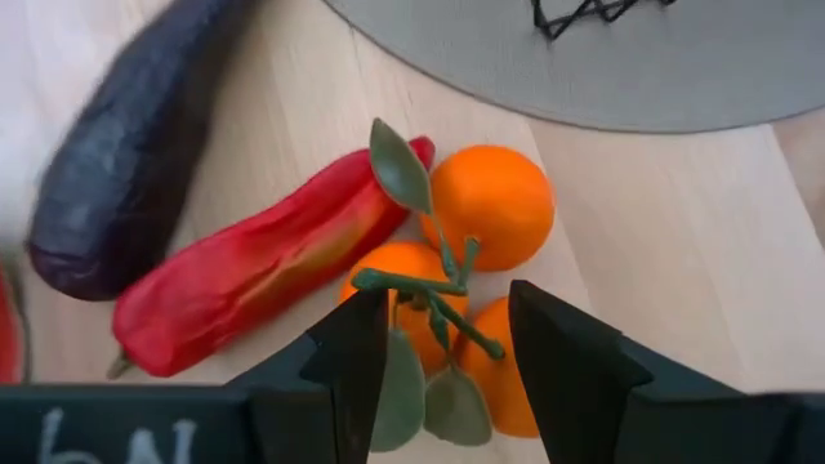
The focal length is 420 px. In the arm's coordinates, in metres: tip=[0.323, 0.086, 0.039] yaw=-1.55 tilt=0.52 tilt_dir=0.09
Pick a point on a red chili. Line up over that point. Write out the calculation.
Red chili: at (246, 276)
Where the gripper would land: (449, 302)
Offset right in the picture ≈ -0.063 m
Offset up in the picture ≈ 0.008 m
Picture right, in the arm's axes = (cos(yaw), sin(yaw)) = (cos(-1.55), sin(-1.55)) = (0.021, -1.000)
Picture up, in the arm's axes = (-sin(yaw), cos(yaw)) = (1.000, 0.021)
Move = offset right × picture right + offset up × picture up = -0.063 × (0.021, -1.000) + 0.008 × (1.000, 0.021) = (0.007, 0.063) m
New position = tip + move = (0.323, 0.086) + (0.007, 0.063) = (0.330, 0.149) m
Length of the move = √(0.007² + 0.063²) = 0.063 m
Lined up before the move (within 0.02 m)? 0.063 ≥ 0.02, so no
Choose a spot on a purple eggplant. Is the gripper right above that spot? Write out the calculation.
Purple eggplant: at (123, 155)
Where the gripper would land: (449, 302)
Offset right in the picture ≈ -0.103 m
Offset up in the picture ≈ 0.046 m
Picture right, in the arm's axes = (cos(yaw), sin(yaw)) = (cos(-1.55), sin(-1.55)) = (0.021, -1.000)
Picture up, in the arm's axes = (-sin(yaw), cos(yaw)) = (1.000, 0.021)
Move = offset right × picture right + offset up × picture up = -0.103 × (0.021, -1.000) + 0.046 × (1.000, 0.021) = (0.044, 0.104) m
New position = tip + move = (0.323, 0.086) + (0.044, 0.104) = (0.367, 0.190) m
Length of the move = √(0.044² + 0.104²) = 0.113 m
Lined up (within 0.02 m)? 0.113 ≥ 0.02, so no
